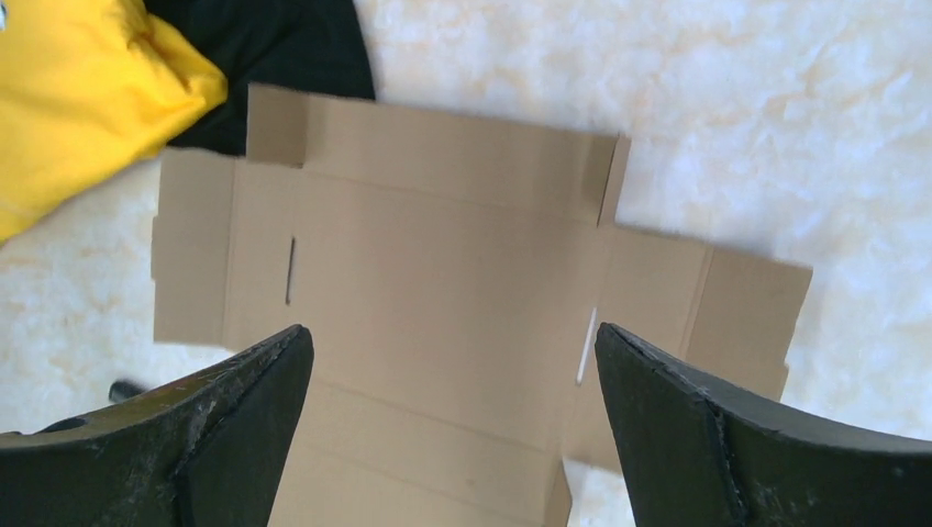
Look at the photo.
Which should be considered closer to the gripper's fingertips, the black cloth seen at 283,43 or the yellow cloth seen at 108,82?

The black cloth

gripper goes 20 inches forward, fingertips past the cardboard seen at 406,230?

Yes

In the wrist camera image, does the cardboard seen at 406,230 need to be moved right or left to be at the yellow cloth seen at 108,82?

Left

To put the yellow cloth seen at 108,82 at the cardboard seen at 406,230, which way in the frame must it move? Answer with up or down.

Down

